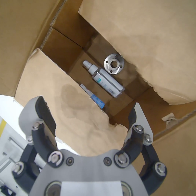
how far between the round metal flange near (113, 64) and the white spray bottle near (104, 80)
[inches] 2.3
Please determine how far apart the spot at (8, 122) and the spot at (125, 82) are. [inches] 24.2
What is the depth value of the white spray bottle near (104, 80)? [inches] 9.7
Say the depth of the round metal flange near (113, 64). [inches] 10.4
